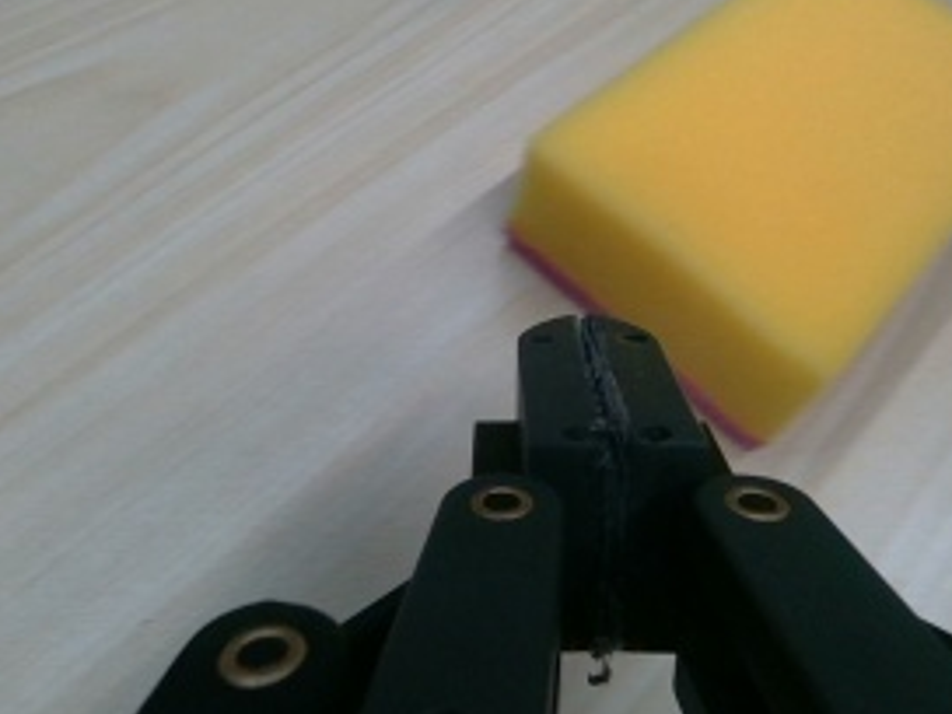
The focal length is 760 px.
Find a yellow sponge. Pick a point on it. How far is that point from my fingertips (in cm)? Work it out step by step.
Where the fingertips would meet: pixel (579, 379), depth ≈ 11.4 cm
Yellow sponge: pixel (754, 187), depth ≈ 14.2 cm
Ahead = object depth - fingertip depth = 14.2 - 11.4 = 2.8 cm
Right of the fingertips ≈ 3.5 cm
Down from the fingertips ≈ -3.4 cm
Distance = sqrt(ahead^2 + right^2 + down^2) = sqrt(2.8^2 + 3.5^2 + (-3.4)^2) = 5.6 cm
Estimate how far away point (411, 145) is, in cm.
17.8
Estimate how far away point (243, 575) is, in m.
0.129
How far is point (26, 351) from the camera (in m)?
0.144
